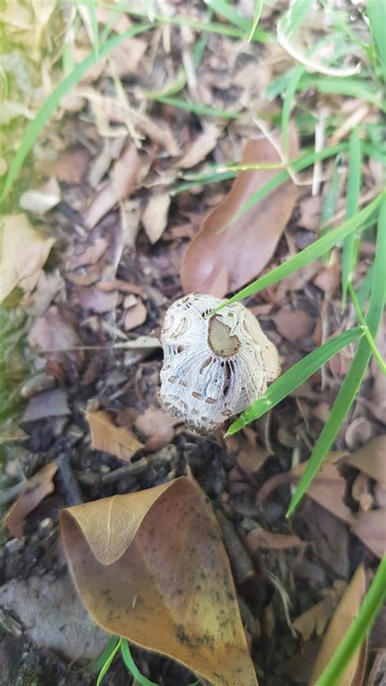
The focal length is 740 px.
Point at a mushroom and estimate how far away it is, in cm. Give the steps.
Position in the image: (212, 362)
Edges: (209, 430), (216, 298)
Span in pixels = sqrt((216 - 209)**2 + (430 - 298)**2) = 132 px
True span ~ 4.7 cm
Distance from the camera = focal length * true span / span in pixels = 740 * 4.7 / 132 = 26.3 cm
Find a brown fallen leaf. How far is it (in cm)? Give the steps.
Position in the image: (243, 232)
Edges: (202, 292), (295, 131)
Span in pixels = sqrt((295 - 202)**2 + (292 - 131)**2) = 186 px
True span ~ 7.9 cm
Distance from the camera = focal length * true span / span in pixels = 740 * 7.9 / 186 = 31.4 cm
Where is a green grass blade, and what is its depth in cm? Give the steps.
Position in the image: (352, 211)
Edges: (342, 310), (357, 131)
Span in pixels = sqrt((357 - 342)**2 + (310 - 131)**2) = 180 px
True span ~ 7.6 cm
Distance from the camera = focal length * true span / span in pixels = 740 * 7.6 / 180 = 31.2 cm
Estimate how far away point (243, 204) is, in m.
0.32
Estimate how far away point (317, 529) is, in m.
0.29
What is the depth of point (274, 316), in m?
0.31
